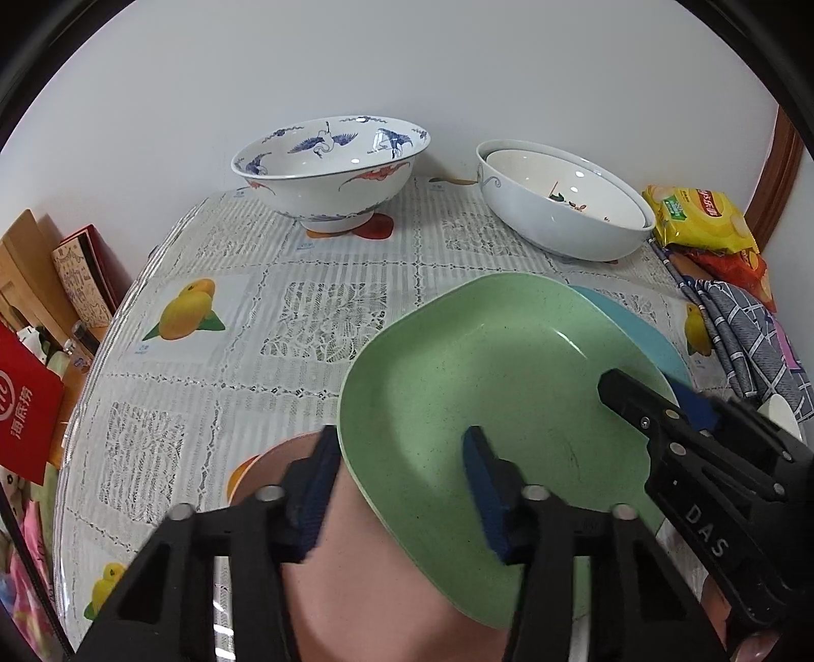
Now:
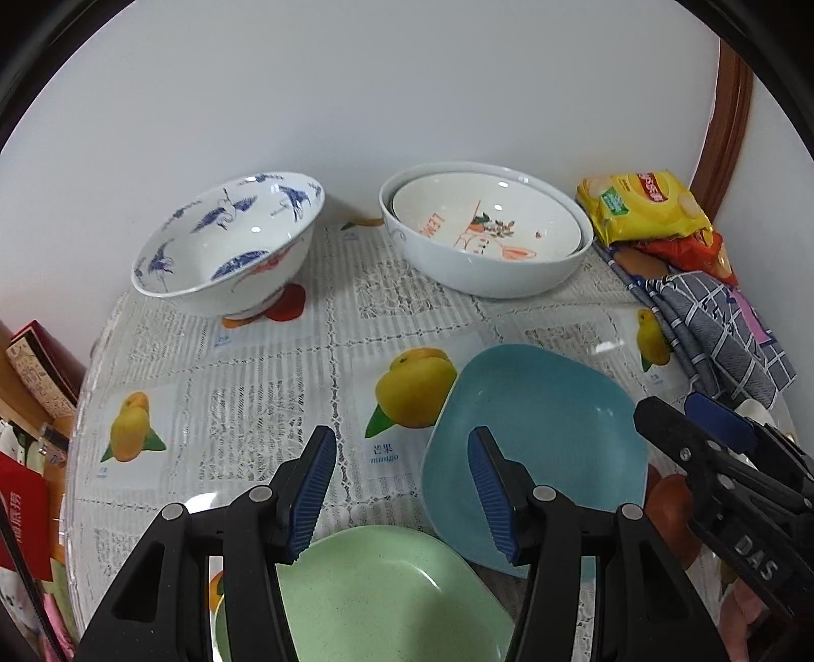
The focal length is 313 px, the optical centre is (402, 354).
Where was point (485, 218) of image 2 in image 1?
[560, 197]
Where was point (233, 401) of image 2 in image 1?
[311, 294]
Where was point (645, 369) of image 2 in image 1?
[690, 353]
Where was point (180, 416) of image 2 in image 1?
[249, 301]
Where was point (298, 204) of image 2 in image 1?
[398, 146]
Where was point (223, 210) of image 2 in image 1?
[321, 140]
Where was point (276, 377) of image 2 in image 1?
[359, 280]
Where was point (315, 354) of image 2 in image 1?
[401, 267]
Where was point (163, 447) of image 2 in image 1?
[222, 327]
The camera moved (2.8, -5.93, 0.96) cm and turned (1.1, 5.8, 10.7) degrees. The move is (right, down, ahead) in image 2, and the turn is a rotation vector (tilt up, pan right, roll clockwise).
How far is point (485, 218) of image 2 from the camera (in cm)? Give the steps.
In image 1: (560, 197)
Lens distortion: too large to triangulate
Depth by eye: about 31.5 cm
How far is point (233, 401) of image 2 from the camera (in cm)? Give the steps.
In image 1: (311, 294)
Lens distortion: too large to triangulate
Depth by eye: about 20.4 cm
